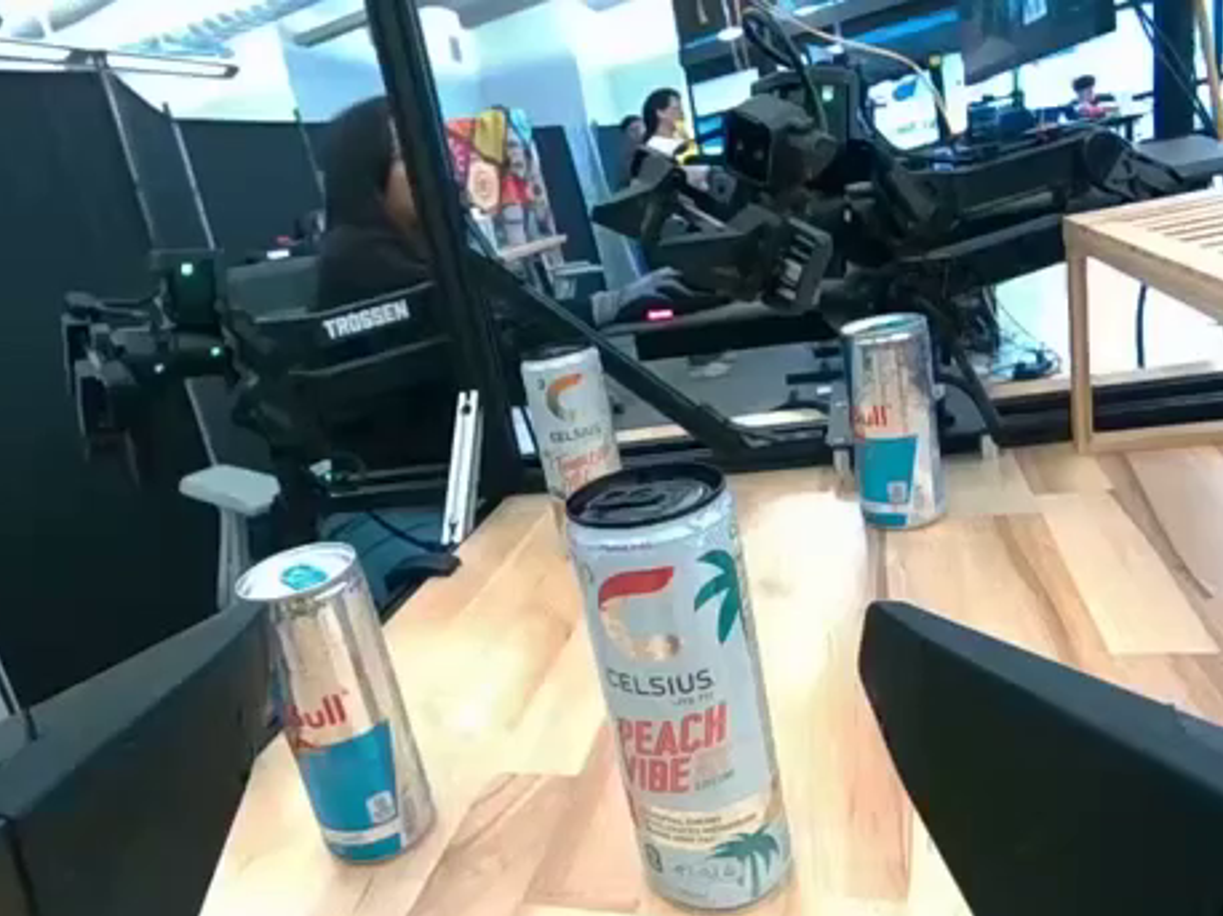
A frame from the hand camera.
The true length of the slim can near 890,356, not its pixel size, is 14 cm.
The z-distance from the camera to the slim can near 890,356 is 54 cm.
